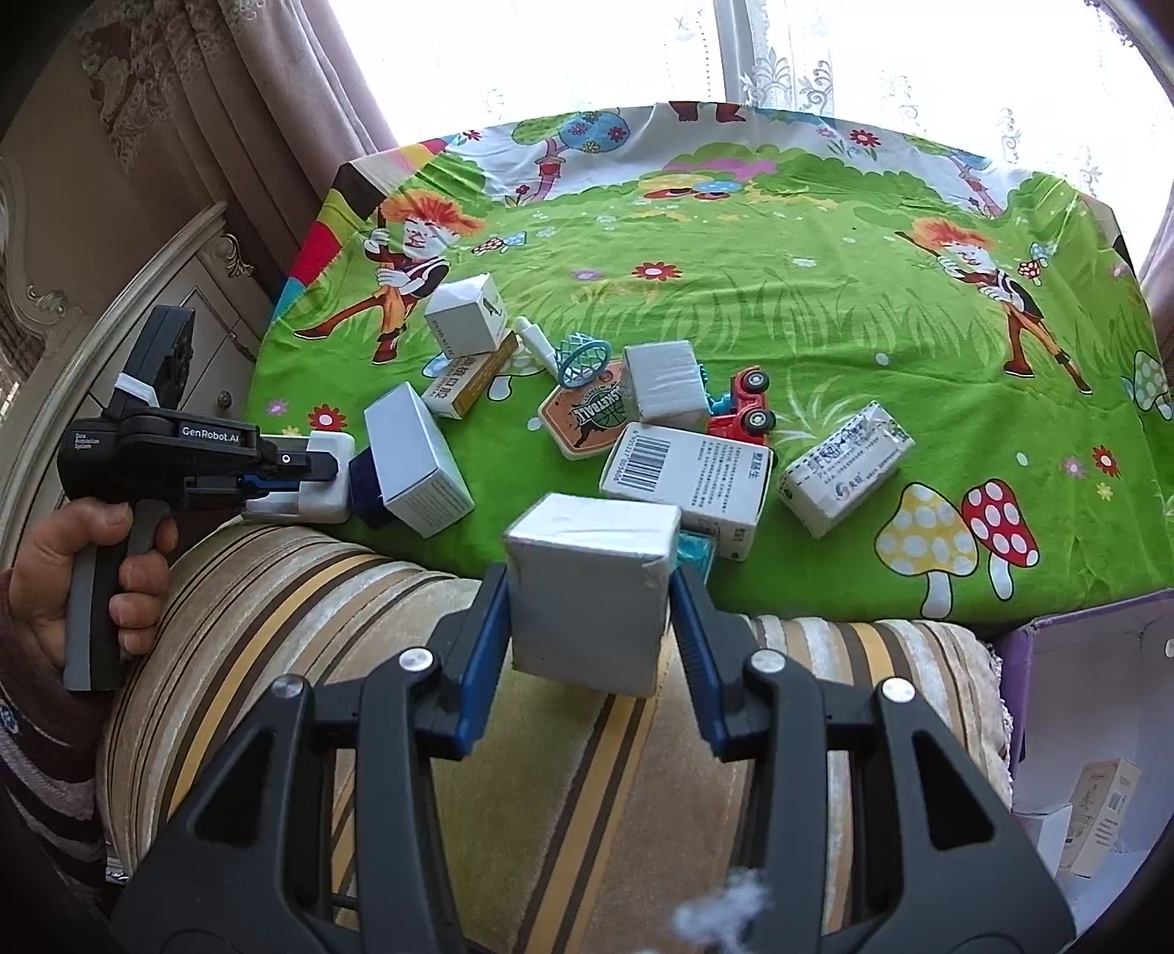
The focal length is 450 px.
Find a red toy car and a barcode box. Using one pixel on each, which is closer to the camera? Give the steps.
Red toy car: pixel (744, 401), depth: about 21.6 cm
Barcode box: pixel (683, 470), depth: about 19.0 cm
Comparison: 19.0 < 21.6
Closer: barcode box
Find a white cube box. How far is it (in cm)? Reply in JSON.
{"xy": [588, 586], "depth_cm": 10.0}
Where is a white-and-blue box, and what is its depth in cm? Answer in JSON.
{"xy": [414, 459], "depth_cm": 22.1}
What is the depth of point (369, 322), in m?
0.375
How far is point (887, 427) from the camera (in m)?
0.196
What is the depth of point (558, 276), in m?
0.368
